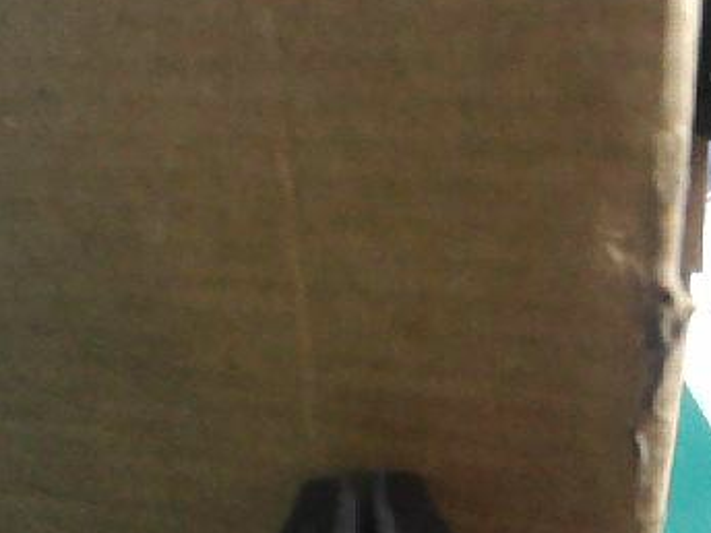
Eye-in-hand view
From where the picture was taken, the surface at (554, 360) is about 107 mm away.
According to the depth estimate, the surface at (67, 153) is 117 mm from the camera.
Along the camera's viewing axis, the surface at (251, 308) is 116 mm out.
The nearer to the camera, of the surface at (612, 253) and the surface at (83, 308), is the surface at (612, 253).
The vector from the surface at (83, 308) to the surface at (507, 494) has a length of 55 mm.
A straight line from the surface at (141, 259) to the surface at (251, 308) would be 14 mm long.
